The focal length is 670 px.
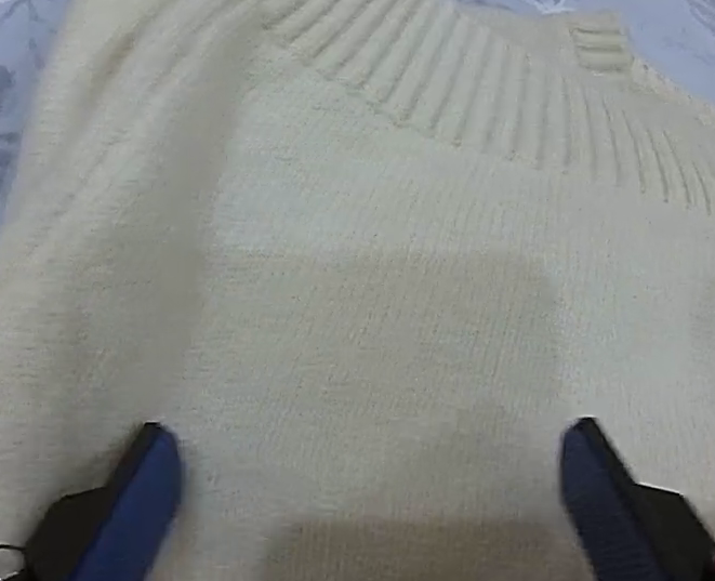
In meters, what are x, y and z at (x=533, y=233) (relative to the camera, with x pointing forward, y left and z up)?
(0.165, -0.045, 0.014)

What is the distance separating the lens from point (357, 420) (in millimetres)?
131

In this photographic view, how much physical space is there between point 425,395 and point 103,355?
6.4 centimetres

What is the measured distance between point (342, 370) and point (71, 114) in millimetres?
86

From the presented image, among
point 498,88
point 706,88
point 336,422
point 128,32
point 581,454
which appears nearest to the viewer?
point 581,454

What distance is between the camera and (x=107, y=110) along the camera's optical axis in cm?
13.2

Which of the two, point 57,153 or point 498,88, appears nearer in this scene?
point 57,153

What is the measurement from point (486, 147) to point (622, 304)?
2.20 inches

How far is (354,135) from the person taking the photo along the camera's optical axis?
6.58 inches

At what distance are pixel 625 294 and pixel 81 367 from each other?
0.422 feet

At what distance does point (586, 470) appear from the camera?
0.107 meters

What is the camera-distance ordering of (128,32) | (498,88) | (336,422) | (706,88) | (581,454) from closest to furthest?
(581,454) < (336,422) < (128,32) < (498,88) < (706,88)

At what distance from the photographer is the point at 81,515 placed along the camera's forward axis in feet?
0.280

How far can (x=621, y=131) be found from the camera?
0.199 metres

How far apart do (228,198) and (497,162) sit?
7.3 centimetres

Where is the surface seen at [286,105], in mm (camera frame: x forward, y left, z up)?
(164, 18, 46)

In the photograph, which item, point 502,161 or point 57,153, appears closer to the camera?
point 57,153

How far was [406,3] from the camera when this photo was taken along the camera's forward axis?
0.626 ft

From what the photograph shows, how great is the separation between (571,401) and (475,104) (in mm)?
90

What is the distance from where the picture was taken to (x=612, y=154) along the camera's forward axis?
0.190 m

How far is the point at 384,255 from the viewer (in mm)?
151

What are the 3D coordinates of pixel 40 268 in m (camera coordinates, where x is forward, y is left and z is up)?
(0.109, 0.056, 0.003)

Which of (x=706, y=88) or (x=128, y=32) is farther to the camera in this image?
(x=706, y=88)
